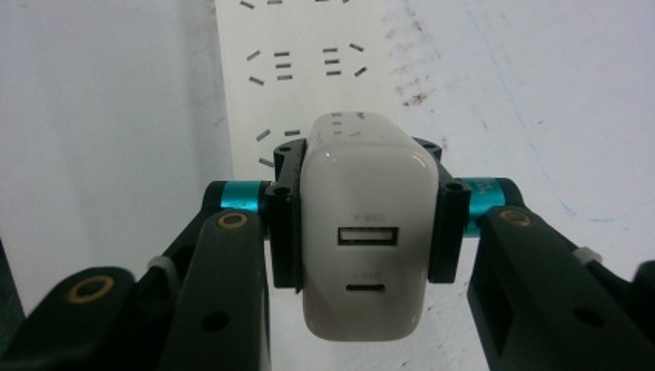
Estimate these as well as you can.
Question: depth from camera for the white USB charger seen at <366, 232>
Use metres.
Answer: 0.09

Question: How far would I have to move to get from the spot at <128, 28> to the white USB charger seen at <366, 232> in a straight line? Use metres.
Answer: 0.19

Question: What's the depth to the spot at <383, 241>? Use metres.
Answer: 0.09

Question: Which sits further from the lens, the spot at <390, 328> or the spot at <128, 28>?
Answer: spot at <128, 28>

